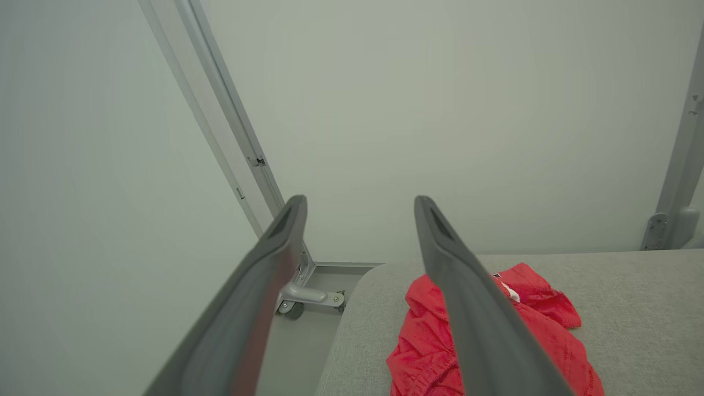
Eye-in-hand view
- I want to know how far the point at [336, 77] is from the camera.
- 0.533 m
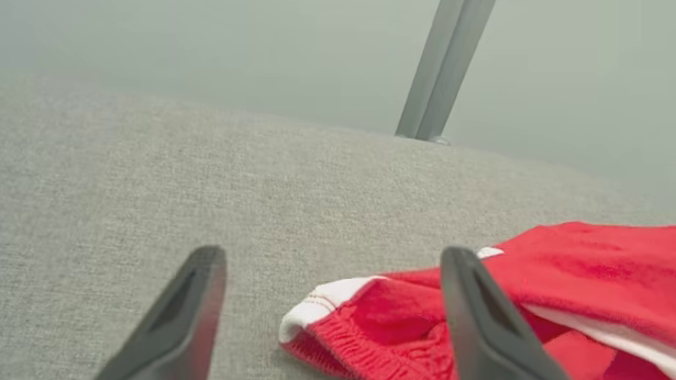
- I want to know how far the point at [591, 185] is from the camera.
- 0.434 m
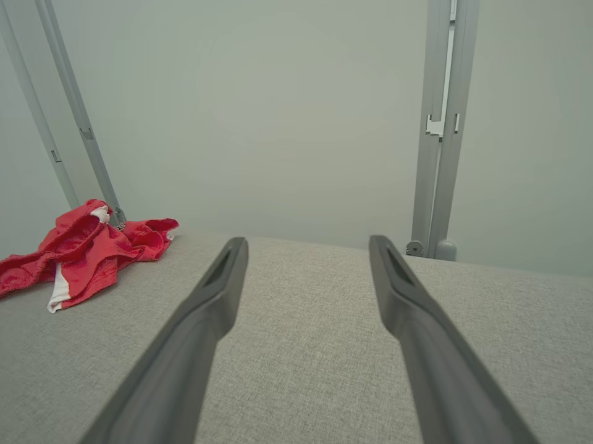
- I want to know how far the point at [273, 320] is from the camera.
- 0.289 m
